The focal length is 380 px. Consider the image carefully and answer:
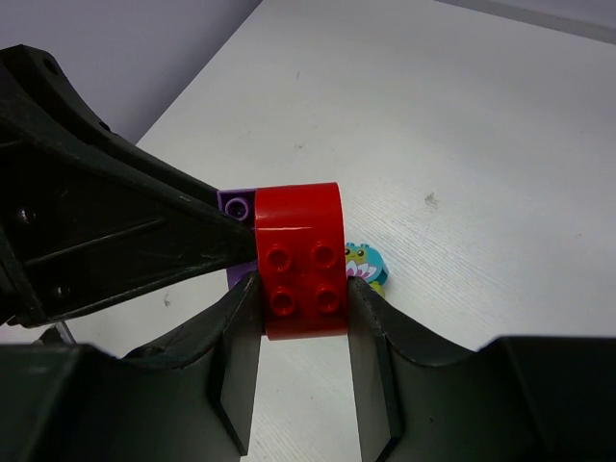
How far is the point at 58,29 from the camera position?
1.757 feet

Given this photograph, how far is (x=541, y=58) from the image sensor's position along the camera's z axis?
43.2cm

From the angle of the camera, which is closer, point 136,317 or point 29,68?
point 29,68

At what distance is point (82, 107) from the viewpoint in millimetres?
157

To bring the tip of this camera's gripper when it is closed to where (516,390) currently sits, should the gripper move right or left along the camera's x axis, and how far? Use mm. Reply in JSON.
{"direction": "right", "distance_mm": 19}

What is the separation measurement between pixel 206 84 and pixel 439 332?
1.754 feet

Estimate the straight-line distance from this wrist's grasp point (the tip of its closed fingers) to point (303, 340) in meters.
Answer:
0.277

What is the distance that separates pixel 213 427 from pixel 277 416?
351 mm

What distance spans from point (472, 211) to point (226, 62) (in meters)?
0.479

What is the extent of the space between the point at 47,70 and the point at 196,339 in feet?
0.422

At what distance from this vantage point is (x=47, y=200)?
12.9 cm

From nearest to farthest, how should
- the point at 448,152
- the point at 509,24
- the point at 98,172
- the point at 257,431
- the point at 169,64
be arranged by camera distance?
the point at 98,172
the point at 257,431
the point at 448,152
the point at 509,24
the point at 169,64

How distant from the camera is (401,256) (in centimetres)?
40.4

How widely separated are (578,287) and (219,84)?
0.567 metres

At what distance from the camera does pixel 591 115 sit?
387 millimetres

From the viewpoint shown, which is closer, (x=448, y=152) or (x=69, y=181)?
(x=69, y=181)

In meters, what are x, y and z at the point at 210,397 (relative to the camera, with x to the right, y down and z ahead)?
(-0.017, 0.031, 0.069)

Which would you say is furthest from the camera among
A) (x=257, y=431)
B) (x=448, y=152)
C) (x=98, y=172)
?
(x=448, y=152)

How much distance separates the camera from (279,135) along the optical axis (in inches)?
21.07

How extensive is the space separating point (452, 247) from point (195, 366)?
1.205ft

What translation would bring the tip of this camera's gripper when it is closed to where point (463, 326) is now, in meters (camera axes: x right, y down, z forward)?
(0.150, 0.071, 0.207)

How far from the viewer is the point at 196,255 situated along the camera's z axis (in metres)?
0.146

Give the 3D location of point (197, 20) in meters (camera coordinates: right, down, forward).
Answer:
(-0.189, -0.369, 0.664)

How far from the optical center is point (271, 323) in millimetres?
138

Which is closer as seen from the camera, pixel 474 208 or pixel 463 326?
pixel 463 326

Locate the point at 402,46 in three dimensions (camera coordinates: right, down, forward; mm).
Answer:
(134, -250, 515)

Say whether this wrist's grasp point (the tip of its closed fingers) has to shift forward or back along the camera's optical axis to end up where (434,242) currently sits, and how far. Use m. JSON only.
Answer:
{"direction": "forward", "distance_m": 0.248}
